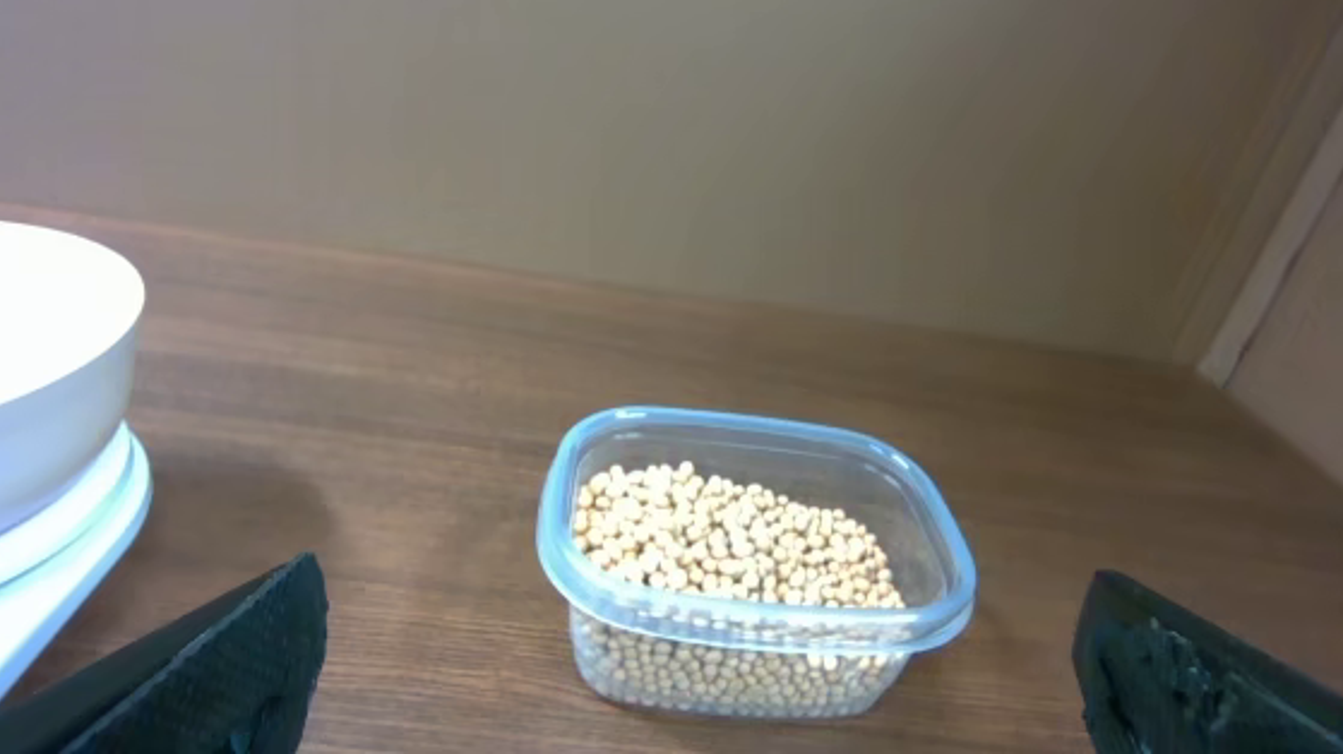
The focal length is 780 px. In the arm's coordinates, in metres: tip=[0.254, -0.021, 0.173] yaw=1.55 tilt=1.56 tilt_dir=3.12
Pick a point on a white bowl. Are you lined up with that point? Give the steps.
White bowl: pixel (42, 289)
Spot straight below the gripper: below the image
Gap right in the image ~ -0.264 m
Gap up in the image ~ 0.224 m
Image right, in the arm's axes = (cos(yaw), sin(yaw)) = (cos(1.55), sin(1.55)) = (0.021, 1.000)
Image up, in the arm's axes = (-sin(yaw), cos(yaw)) = (-1.000, 0.021)
Move = gap right * image right + gap up * image up = -0.264 * (0.021, 1.000) + 0.224 * (-1.000, 0.021) = (-0.230, -0.259) m
New position = tip + move = (0.254, -0.021) + (-0.230, -0.259) = (0.024, -0.280) m
Distance to move = sqrt((-0.230)**2 + (-0.259)**2) = 0.346 m
Lined up (within 0.02 m)? 0.346 >= 0.02, so no
